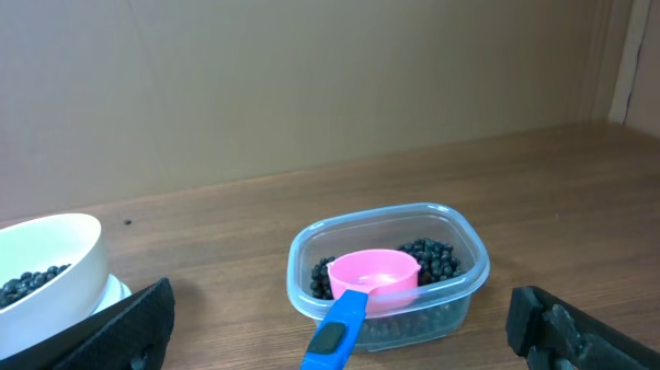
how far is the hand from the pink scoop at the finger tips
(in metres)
roughly 0.215 m

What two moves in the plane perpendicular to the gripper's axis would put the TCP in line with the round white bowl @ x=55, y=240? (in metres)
Shift 0.318 m to the left and 0.154 m down.

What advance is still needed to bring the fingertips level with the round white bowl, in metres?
Approximately 0.242 m.

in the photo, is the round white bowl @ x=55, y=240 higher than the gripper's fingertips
Yes.

